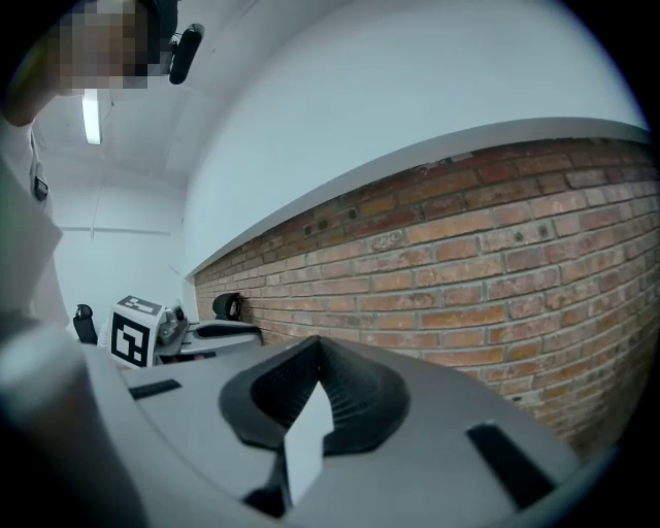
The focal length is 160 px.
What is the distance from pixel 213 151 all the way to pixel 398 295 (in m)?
1.749

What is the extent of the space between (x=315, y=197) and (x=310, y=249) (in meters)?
0.200

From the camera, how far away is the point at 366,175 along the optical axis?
365 mm

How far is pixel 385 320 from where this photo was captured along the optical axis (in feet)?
1.403

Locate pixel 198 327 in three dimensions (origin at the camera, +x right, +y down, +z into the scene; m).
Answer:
(-0.196, 0.098, 0.185)

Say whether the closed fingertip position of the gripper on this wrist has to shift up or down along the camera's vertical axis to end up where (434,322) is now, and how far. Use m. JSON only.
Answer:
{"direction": "down", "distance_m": 0.104}

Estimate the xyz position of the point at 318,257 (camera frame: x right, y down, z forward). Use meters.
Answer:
(-0.039, -0.019, 0.565)

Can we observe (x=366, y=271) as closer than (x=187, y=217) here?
Yes

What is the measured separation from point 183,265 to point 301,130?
2344mm

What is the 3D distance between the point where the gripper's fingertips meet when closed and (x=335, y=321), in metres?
0.444

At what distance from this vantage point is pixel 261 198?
20.91 inches

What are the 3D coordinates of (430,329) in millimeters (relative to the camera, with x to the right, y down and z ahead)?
(271, 179, 355)

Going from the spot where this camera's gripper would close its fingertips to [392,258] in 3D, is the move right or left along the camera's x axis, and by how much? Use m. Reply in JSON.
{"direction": "right", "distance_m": 0.185}

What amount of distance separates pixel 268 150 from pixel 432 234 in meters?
0.648

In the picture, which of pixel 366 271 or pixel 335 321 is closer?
pixel 366 271

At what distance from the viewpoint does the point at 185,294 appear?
5.519ft

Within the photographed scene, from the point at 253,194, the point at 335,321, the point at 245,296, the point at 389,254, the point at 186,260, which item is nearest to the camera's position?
the point at 389,254

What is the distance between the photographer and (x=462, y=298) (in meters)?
0.313

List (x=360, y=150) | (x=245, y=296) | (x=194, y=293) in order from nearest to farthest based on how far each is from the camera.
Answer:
1. (x=360, y=150)
2. (x=245, y=296)
3. (x=194, y=293)

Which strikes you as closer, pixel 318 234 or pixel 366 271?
pixel 366 271

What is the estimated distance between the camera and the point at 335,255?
52.2 cm

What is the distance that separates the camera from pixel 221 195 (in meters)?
0.788

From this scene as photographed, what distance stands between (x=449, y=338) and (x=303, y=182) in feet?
1.918

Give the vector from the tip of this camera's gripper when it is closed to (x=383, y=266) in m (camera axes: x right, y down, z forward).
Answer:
(0.163, -0.041, 0.327)

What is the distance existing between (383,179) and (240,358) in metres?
0.507

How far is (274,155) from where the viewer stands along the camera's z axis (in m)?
0.492

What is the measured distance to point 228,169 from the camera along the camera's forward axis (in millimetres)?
749
